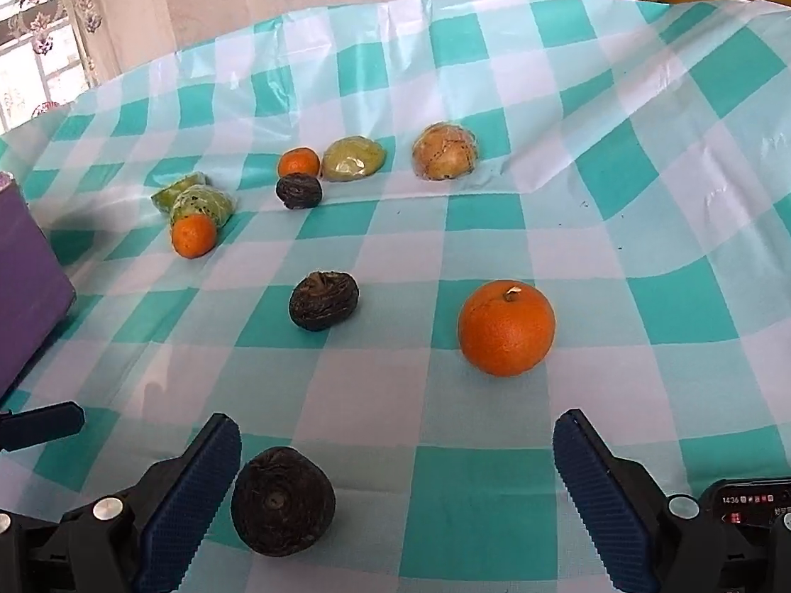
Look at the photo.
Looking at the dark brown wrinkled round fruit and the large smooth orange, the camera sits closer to the dark brown wrinkled round fruit.
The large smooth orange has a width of 4 centimeters.
